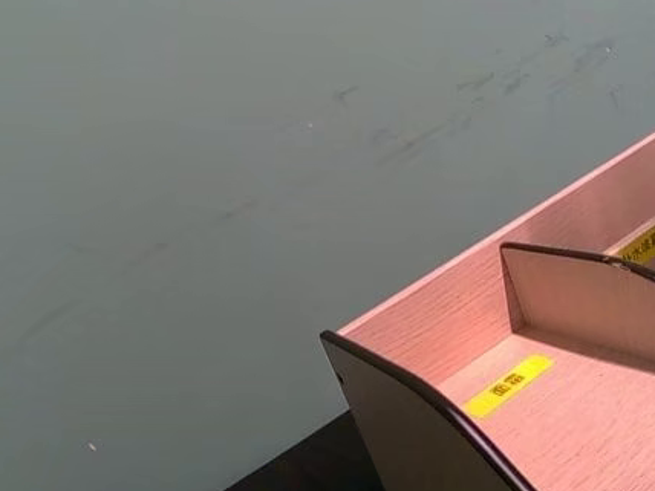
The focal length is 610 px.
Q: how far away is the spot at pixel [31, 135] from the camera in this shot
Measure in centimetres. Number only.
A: 34.9
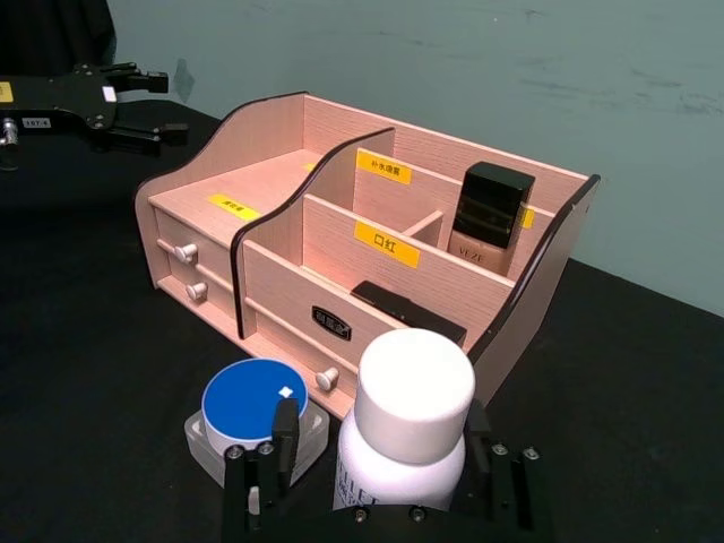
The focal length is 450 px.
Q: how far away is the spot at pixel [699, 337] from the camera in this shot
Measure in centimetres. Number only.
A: 38.1
